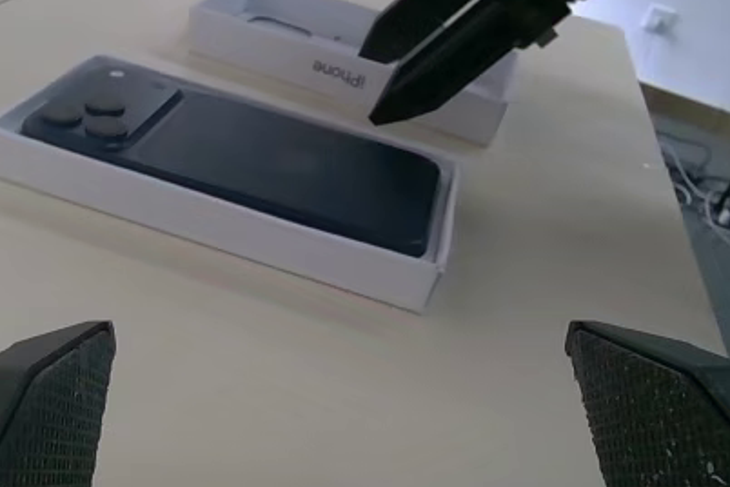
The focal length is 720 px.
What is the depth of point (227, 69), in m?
0.40
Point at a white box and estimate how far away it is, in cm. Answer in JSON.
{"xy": [282, 31], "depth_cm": 39.8}
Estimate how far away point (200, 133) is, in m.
0.28
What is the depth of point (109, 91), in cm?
29.9
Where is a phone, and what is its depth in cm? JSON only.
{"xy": [186, 133], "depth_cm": 28.0}
